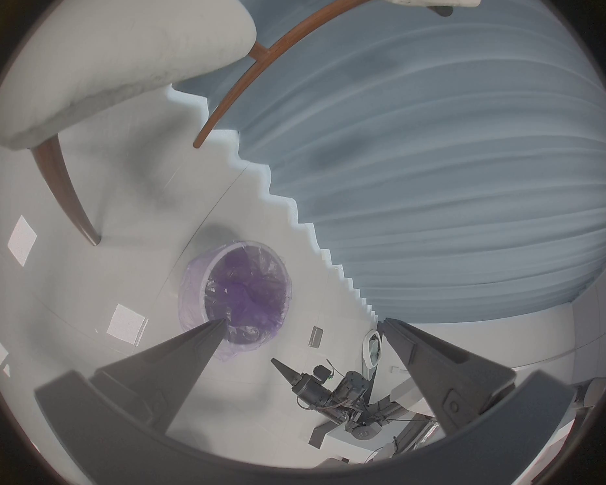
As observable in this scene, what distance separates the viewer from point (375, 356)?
1661mm

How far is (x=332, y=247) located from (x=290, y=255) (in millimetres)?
253

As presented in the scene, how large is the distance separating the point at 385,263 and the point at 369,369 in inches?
56.65

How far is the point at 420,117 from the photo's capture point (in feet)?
1.134

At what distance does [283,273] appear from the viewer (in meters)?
0.412

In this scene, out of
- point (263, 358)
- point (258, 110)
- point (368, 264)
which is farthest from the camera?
point (368, 264)

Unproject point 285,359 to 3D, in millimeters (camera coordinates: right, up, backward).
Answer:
(-80, -553, -701)

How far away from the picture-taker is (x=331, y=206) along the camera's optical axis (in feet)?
2.394

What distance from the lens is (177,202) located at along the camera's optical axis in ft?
1.385

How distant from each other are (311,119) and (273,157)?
0.259 meters

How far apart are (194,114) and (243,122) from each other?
188 millimetres

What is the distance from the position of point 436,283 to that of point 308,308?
86.9cm

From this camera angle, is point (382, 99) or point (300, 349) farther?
point (300, 349)

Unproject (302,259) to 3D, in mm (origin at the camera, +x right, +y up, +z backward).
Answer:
(-1, -92, -887)

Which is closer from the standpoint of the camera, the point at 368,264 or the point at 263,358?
the point at 263,358

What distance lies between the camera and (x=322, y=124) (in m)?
0.444

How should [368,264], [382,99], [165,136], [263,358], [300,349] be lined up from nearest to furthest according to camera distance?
1. [382,99]
2. [165,136]
3. [263,358]
4. [300,349]
5. [368,264]

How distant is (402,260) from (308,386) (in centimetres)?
77.8

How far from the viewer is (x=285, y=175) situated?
25.61 inches

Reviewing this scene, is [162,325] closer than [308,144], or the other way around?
[162,325]

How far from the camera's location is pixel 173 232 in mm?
410

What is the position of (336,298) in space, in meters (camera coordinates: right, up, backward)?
(0.233, -0.393, -1.144)

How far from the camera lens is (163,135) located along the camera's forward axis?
0.372m
